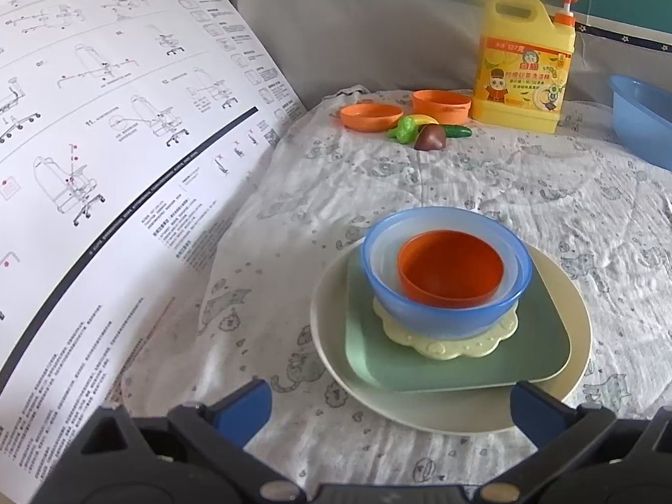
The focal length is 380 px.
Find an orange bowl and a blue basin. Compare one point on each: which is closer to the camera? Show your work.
Orange bowl: pixel (452, 271), depth ≈ 24.3 cm
Blue basin: pixel (667, 129), depth ≈ 42.8 cm
Compare the depths: 24.3 < 42.8
Closer to the camera: orange bowl
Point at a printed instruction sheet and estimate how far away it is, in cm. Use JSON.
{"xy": [108, 144], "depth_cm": 27.4}
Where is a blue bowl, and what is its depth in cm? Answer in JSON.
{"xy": [416, 315], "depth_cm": 20.1}
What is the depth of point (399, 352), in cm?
22.7
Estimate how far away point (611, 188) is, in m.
0.427
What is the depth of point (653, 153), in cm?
48.9
